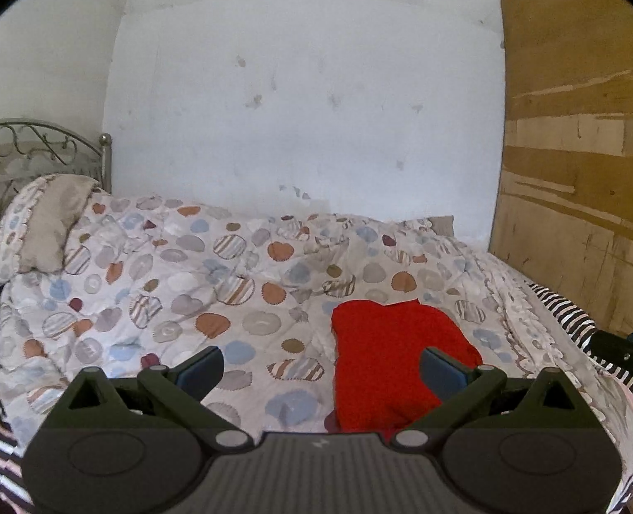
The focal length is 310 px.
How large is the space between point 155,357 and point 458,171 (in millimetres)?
1637

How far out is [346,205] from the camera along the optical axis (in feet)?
5.242

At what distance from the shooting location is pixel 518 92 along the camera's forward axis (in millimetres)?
1229

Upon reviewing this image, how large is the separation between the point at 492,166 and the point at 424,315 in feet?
4.764

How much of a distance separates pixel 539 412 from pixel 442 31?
75.95 inches

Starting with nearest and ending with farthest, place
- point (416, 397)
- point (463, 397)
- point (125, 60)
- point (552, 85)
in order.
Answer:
point (463, 397)
point (416, 397)
point (552, 85)
point (125, 60)

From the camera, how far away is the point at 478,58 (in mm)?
1320

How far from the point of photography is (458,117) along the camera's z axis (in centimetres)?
143.9

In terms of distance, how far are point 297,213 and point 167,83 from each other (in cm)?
108.7

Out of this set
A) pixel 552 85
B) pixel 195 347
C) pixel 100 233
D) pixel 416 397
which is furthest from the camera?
pixel 552 85

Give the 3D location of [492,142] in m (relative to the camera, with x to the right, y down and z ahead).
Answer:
(0.992, -0.671, 1.459)

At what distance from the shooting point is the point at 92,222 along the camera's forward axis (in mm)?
671

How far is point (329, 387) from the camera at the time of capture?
404 millimetres

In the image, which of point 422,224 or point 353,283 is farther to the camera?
point 422,224

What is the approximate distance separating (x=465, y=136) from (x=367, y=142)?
1.827 feet

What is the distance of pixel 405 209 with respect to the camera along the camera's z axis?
1.593 m

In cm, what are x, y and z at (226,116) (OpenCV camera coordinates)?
(-47.5, -74.8, 146.6)

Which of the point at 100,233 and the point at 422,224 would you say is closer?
the point at 100,233

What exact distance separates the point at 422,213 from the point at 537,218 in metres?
0.631

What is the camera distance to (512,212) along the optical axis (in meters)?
1.388

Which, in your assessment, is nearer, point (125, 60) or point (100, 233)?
point (100, 233)

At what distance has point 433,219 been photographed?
138.3 centimetres

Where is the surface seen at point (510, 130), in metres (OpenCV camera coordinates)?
(1.068, -0.727, 1.361)
